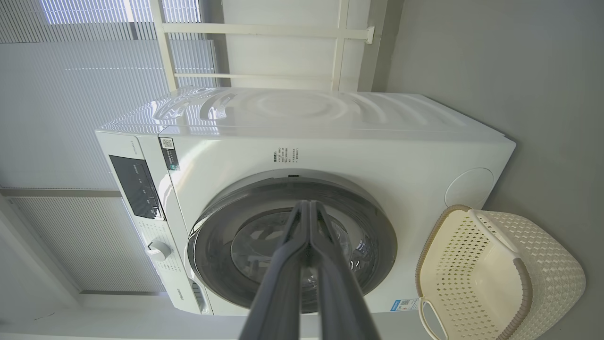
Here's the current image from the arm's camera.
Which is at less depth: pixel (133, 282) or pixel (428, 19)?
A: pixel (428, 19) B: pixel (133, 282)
A
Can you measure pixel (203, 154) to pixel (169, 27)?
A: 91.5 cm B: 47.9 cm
A
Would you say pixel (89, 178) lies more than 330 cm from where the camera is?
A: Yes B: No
B
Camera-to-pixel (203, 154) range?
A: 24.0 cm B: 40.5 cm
B
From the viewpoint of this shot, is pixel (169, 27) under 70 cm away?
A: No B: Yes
A
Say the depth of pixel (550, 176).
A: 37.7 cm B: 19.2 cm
A
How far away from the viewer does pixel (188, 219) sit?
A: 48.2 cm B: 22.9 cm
A
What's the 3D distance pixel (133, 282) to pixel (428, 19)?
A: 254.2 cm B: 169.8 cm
A
